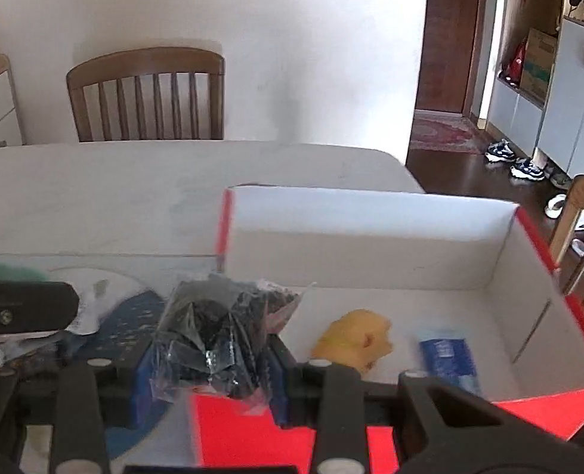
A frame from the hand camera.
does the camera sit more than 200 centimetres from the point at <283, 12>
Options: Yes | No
No
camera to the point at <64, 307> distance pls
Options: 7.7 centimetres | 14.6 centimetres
14.6 centimetres
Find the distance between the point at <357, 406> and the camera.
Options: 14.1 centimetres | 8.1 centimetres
8.1 centimetres
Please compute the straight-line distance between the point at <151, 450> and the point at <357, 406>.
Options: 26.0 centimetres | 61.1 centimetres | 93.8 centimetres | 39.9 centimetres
26.0 centimetres
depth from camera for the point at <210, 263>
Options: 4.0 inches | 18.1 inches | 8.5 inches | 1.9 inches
18.1 inches
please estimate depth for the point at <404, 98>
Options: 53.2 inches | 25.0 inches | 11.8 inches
53.2 inches
